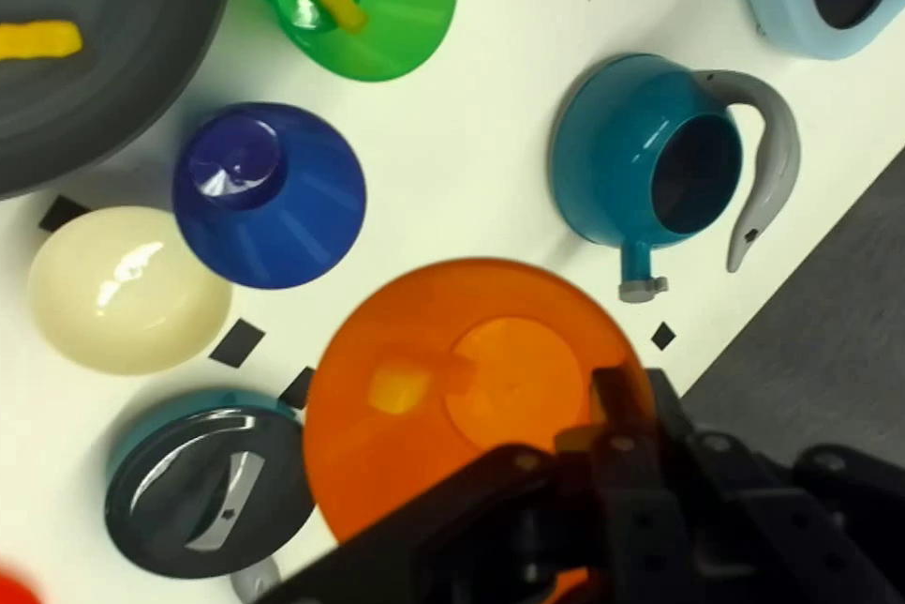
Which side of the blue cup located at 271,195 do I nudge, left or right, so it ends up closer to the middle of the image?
left
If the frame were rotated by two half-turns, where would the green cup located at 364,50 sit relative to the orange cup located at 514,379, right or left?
left
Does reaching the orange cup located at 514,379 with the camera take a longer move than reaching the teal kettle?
no
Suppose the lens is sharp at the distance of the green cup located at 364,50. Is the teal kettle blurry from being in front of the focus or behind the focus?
behind the focus
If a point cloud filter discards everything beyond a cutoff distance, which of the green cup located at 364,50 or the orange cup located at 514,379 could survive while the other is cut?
the orange cup
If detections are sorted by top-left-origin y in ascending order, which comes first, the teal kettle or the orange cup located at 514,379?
the teal kettle
